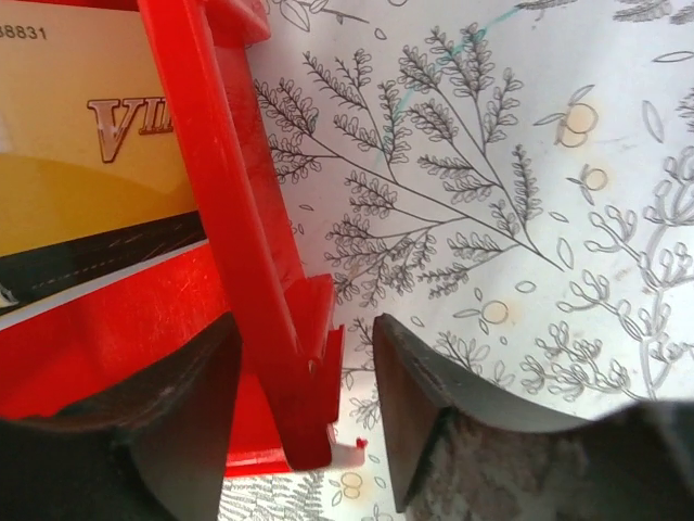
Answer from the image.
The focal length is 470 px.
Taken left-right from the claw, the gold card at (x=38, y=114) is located 6.1 cm left.
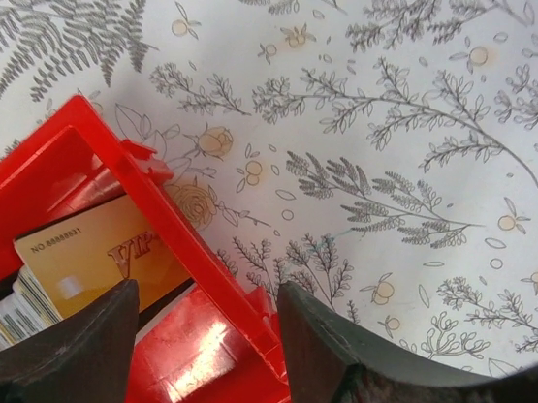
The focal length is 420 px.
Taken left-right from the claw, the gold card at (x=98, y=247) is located 4.9 cm left.
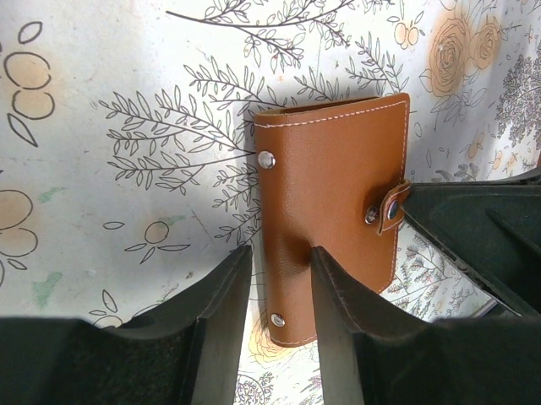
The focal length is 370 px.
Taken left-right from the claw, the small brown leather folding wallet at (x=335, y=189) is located 2.2 cm right.
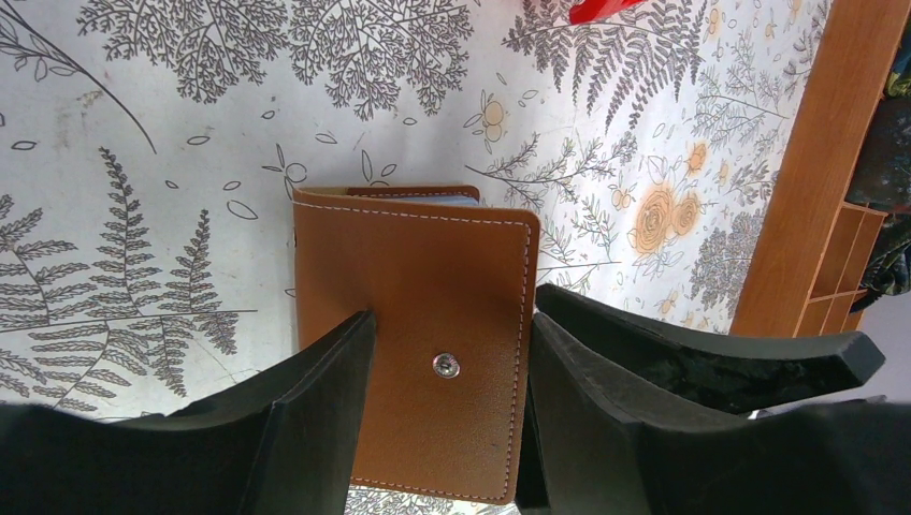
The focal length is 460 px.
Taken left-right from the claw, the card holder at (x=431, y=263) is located 0.6 cm left.
